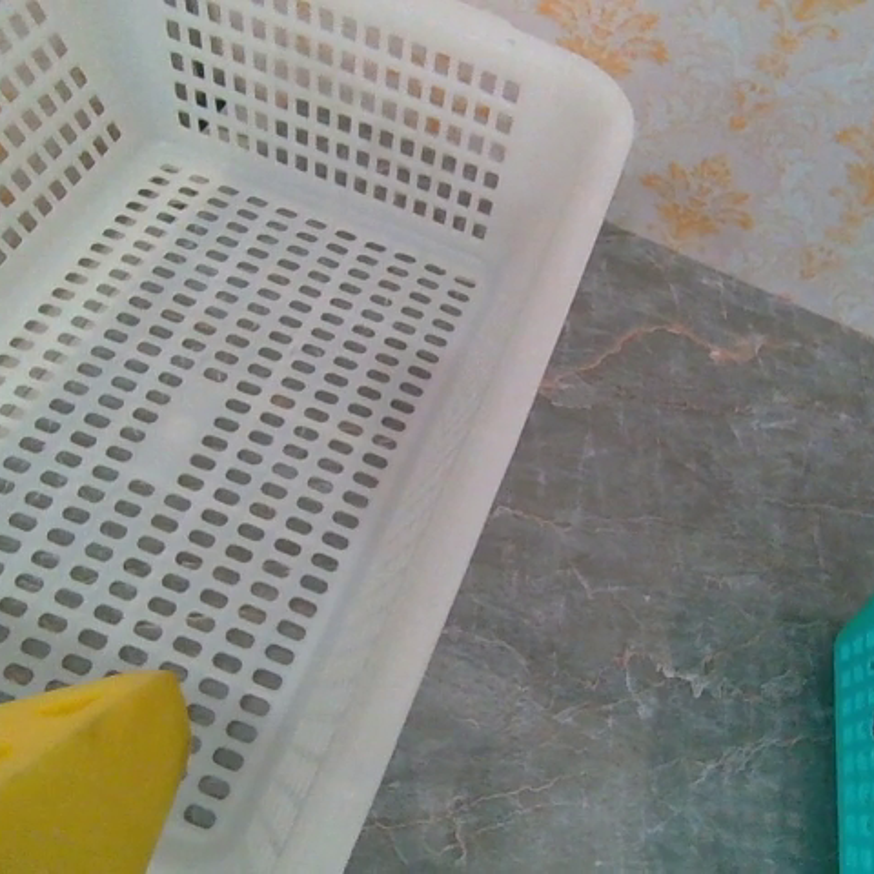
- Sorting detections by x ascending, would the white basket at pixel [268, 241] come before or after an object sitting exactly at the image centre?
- before
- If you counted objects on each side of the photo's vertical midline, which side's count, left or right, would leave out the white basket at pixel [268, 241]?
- right
